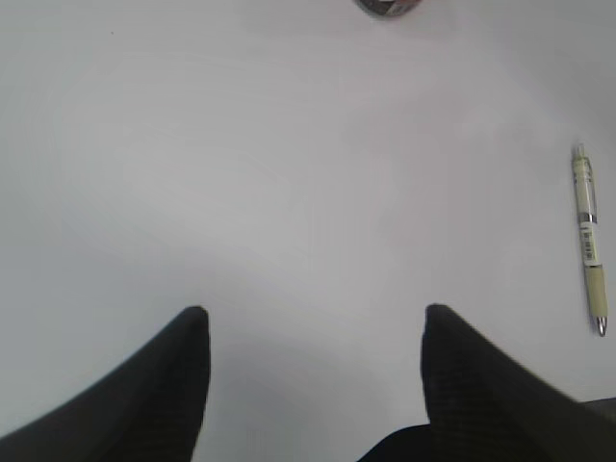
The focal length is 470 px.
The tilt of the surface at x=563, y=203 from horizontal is 0 deg.
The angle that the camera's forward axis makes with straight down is 13 deg.
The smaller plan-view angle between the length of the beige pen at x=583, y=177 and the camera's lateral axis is 86 deg.
